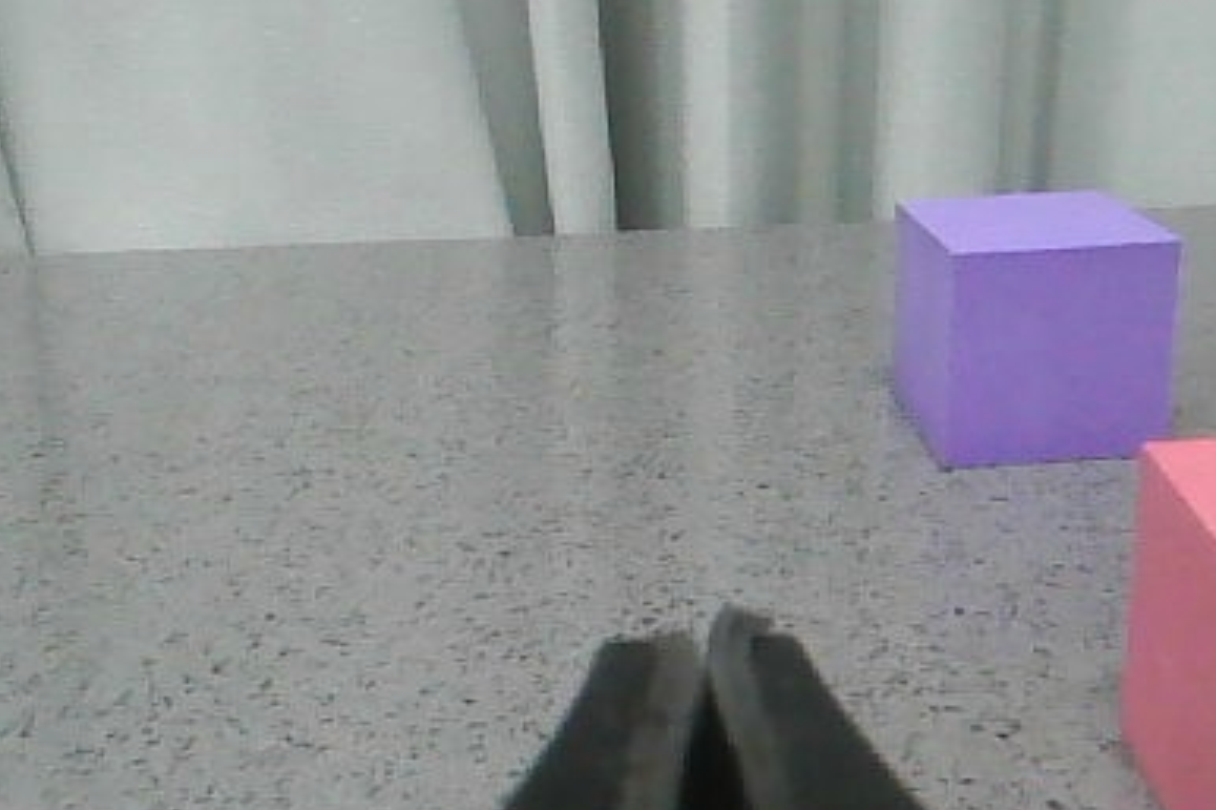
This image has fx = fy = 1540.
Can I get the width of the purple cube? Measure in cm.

7.8

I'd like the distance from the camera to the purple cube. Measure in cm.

39.7

